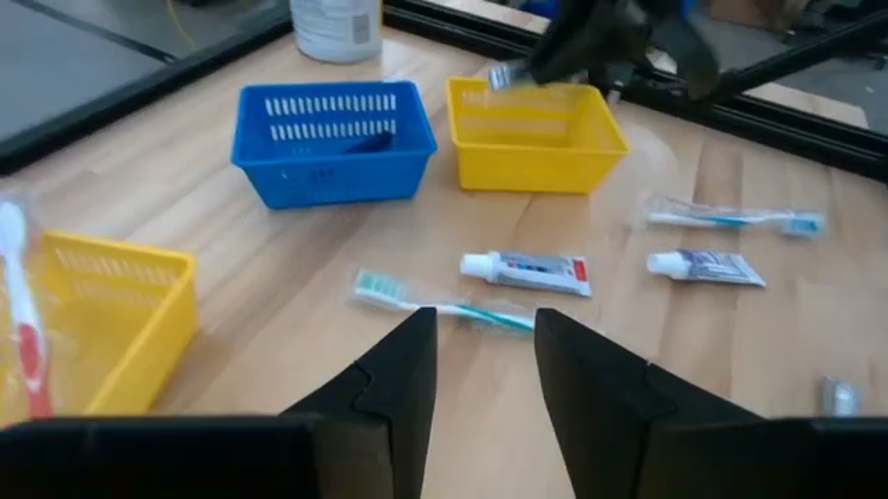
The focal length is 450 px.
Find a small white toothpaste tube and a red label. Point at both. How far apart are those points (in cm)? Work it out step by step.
Small white toothpaste tube: pixel (514, 269), depth ≈ 32.9 cm
Red label: pixel (577, 264), depth ≈ 35.4 cm
Offset across the image ≈ 5.4 cm
Depth offset = 35.4 - 32.9 = 2.5 cm
Total distance = sqrt(offset across the image^2 + depth offset^2) = sqrt(5.4^2 + 2.5^2) = 6.0 cm
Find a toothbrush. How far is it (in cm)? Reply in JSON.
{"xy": [29, 337], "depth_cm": 23.0}
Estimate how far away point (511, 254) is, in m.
0.337
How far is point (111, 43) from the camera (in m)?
2.288
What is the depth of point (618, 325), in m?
0.327
